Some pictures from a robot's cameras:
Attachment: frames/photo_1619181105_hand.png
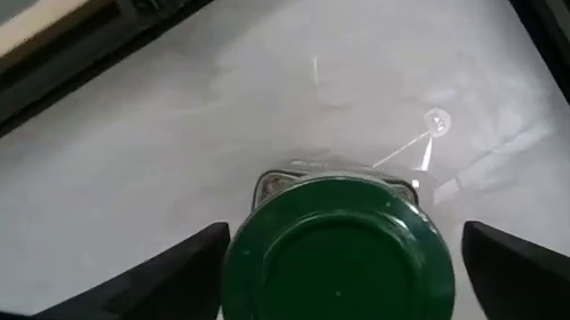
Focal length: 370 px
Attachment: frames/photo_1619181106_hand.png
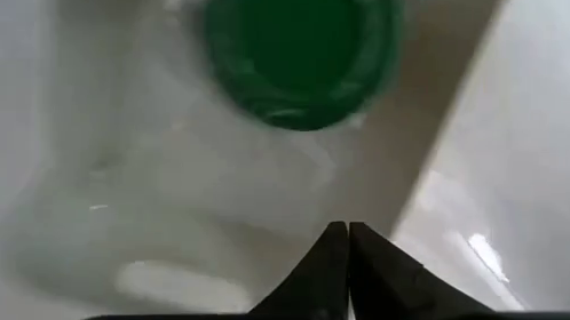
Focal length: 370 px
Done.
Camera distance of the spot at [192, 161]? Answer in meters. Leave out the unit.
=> 0.216
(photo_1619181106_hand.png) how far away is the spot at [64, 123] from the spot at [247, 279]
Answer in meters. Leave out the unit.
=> 0.141
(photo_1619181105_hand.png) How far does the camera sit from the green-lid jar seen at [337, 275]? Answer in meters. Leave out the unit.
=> 0.069
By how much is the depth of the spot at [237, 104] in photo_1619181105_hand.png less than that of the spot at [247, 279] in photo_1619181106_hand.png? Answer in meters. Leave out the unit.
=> 0.065
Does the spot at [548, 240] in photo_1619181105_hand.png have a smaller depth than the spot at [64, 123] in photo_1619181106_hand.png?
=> Yes
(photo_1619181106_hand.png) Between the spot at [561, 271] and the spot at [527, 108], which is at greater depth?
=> spot at [561, 271]
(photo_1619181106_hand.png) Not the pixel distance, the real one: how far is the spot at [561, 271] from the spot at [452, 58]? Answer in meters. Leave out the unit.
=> 0.159
